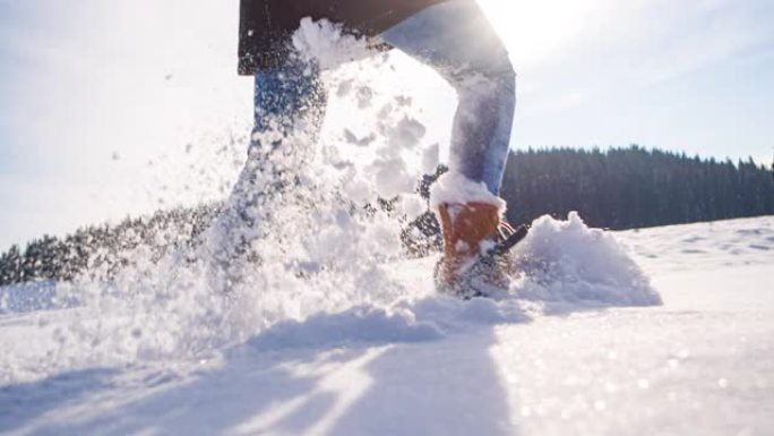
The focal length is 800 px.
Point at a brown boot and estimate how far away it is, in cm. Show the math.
Location: (464, 237)
Endpoints: (441, 285), (480, 203)
Apparent size = √((480 − 441)² + (285 − 203)²) = 91 px
Real size ≈ 21.0 cm
Distance from the camera = focal length × real size ÷ apparent size = 800 × 21.0 ÷ 91 = 184.6 cm
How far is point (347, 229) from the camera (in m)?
2.006
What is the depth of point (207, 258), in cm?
180.3
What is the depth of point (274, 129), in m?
1.999
